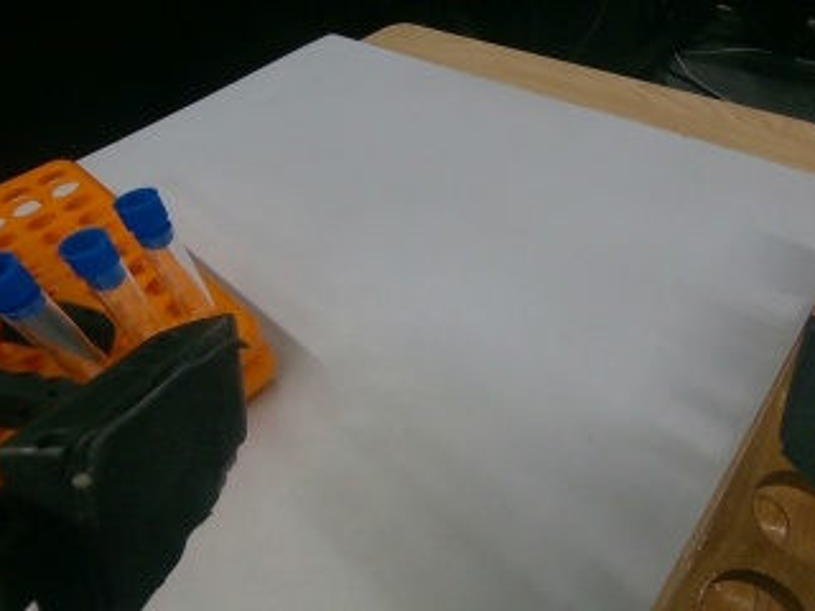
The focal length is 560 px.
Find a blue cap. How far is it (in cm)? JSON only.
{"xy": [85, 248], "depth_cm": 19.1}
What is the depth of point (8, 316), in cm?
17.8
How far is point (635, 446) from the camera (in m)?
0.239
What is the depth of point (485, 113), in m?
0.445
